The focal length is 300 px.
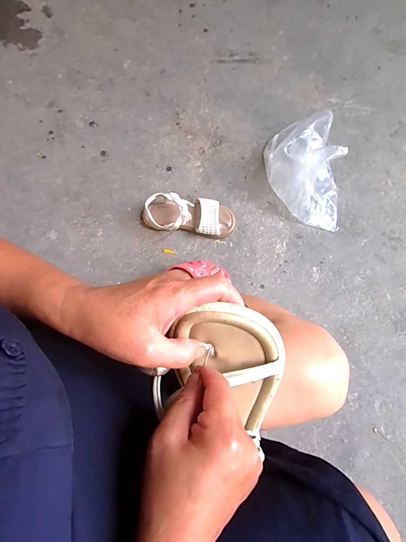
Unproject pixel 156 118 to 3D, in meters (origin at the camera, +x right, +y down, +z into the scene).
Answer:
(-0.137, -0.446, 0.873)

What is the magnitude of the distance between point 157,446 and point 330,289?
0.653m

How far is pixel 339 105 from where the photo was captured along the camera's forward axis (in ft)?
2.926

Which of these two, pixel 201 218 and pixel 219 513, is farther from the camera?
pixel 201 218

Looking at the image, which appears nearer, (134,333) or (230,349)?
(134,333)

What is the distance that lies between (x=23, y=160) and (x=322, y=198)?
82.0cm

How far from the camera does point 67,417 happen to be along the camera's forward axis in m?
0.189

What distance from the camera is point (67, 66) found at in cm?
91.4

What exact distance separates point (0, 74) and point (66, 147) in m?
0.344

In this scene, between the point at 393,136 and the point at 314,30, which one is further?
the point at 314,30

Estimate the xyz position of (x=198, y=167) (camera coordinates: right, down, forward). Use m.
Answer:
(-0.012, -0.286, 0.827)

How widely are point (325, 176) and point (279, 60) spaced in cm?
44.1

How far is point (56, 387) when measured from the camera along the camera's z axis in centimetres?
19.0

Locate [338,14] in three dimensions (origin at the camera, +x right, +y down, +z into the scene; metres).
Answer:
(0.456, -0.860, 1.000)

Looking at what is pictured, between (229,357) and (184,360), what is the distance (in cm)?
4.5

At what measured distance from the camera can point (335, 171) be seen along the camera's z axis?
825mm

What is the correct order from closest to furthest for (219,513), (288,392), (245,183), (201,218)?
(219,513) → (288,392) → (201,218) → (245,183)

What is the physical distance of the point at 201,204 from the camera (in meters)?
0.743

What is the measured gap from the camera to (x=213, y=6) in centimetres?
100.6

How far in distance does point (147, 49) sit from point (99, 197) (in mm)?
526

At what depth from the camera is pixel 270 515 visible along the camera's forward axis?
10.19 inches

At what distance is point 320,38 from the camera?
0.968 meters

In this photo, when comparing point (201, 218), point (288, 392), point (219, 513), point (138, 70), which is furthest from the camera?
point (138, 70)
